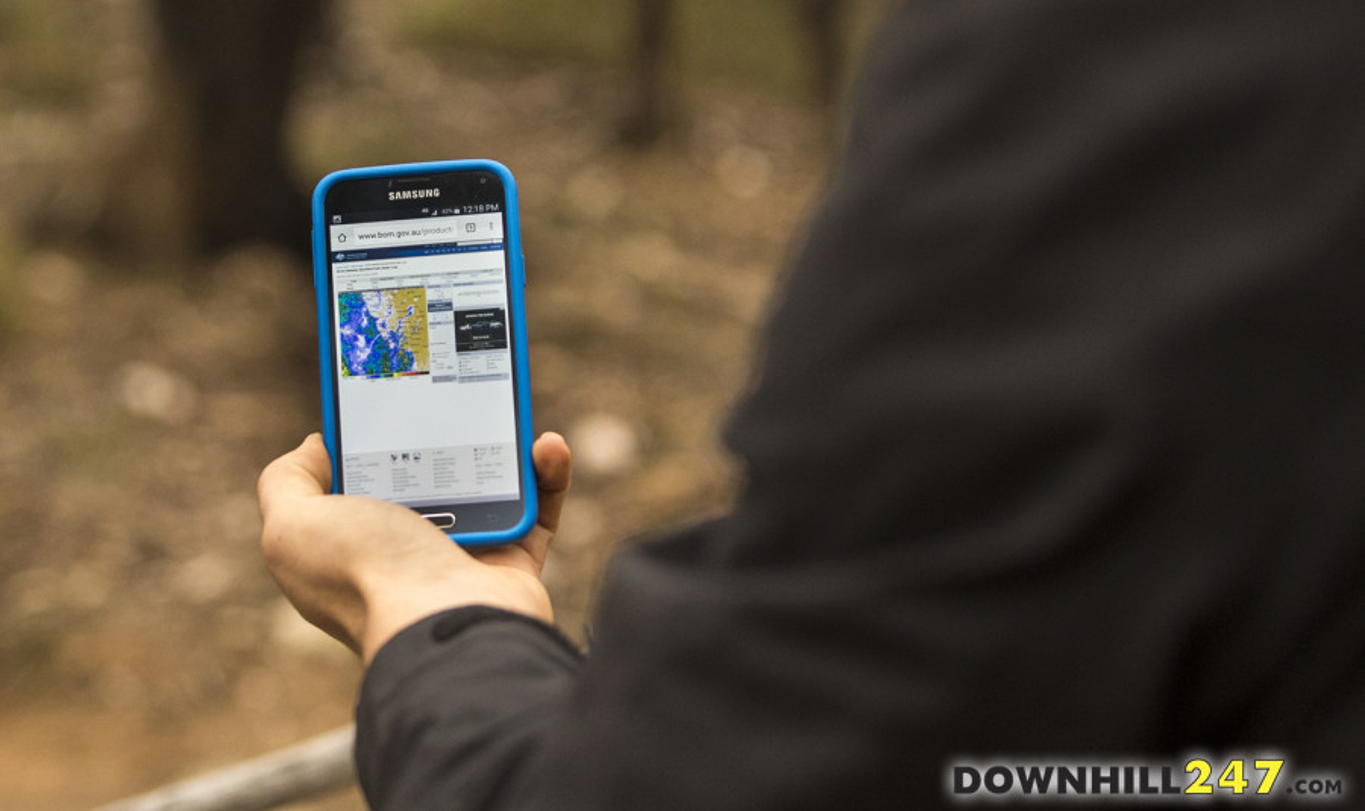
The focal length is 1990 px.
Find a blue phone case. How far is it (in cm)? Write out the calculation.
Pixel: (513, 305)
Edge pixels: (376, 169), (513, 538)
Span in the image = sqrt((513 - 376)**2 + (538 - 169)**2) = 394 px
True span ~ 14.6 cm
Distance = focal length * true span / span in the image = 1990 * 14.6 / 394 = 73.7 cm
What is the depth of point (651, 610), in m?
0.475
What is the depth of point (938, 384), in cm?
45.0
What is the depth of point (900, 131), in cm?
45.8
